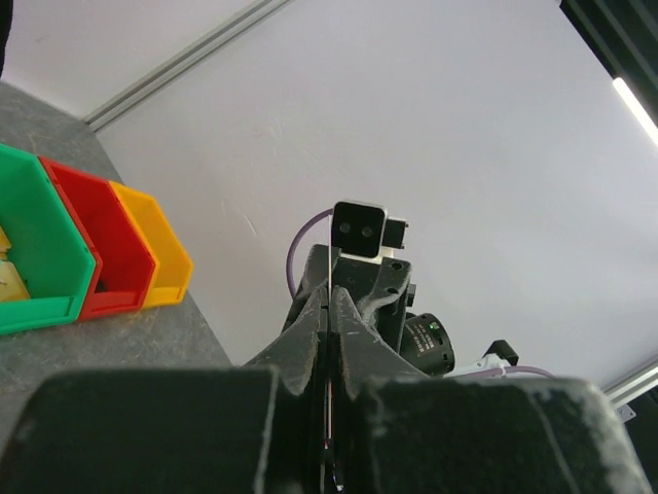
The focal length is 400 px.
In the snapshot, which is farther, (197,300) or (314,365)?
(197,300)

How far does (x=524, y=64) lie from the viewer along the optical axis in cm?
79.2

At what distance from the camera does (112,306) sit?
1.579 ft

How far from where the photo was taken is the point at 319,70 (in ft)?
2.69

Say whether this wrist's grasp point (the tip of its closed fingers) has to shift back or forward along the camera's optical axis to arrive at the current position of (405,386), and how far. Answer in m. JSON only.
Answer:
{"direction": "back", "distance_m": 0.116}

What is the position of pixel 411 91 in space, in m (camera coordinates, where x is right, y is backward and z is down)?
(0.153, -0.804, -0.314)

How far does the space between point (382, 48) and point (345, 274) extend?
2.224 feet

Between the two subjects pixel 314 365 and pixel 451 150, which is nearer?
pixel 314 365

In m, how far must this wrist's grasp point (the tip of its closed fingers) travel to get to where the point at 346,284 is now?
0.13

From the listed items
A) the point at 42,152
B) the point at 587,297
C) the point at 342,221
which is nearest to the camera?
the point at 342,221

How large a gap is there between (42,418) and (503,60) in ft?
3.05

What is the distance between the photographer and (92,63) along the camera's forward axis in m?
0.71

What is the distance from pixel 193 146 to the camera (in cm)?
82.7

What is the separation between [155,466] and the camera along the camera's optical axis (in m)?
0.03

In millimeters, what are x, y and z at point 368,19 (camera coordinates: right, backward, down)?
(68, -817, -468)

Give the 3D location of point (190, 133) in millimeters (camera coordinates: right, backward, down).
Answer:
(-298, -828, -237)

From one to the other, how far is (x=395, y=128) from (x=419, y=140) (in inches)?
2.16

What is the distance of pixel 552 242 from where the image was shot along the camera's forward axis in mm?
770

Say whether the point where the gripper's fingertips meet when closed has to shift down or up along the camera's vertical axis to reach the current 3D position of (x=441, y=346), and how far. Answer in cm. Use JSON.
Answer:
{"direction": "down", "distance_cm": 6.3}

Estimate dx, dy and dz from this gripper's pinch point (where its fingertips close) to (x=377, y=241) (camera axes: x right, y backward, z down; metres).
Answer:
(0.036, -0.171, -0.025)

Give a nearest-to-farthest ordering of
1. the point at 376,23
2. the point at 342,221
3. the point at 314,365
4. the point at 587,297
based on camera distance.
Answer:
the point at 314,365 → the point at 342,221 → the point at 587,297 → the point at 376,23

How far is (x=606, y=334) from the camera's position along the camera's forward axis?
29.96 inches

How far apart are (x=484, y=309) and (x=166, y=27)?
801 millimetres

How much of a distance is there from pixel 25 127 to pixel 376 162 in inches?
23.00

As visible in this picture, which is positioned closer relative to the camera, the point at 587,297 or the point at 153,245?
the point at 153,245

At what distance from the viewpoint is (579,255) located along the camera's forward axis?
0.77 m

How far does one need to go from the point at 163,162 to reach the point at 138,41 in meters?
0.22
